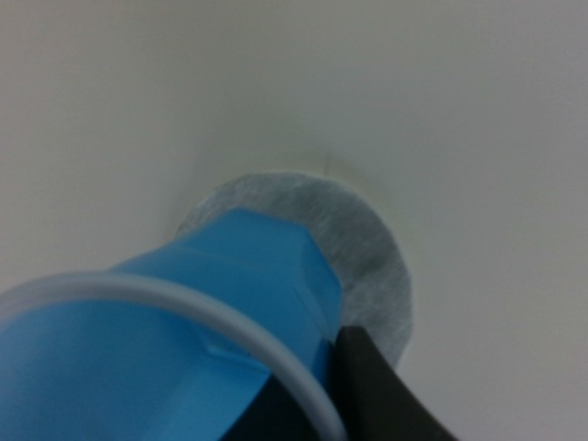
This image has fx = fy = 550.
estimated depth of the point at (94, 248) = 202 mm
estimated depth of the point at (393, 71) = 171 mm
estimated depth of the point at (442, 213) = 170 mm
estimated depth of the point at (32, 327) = 159 mm
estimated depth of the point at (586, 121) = 160 mm
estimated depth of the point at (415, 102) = 170 mm
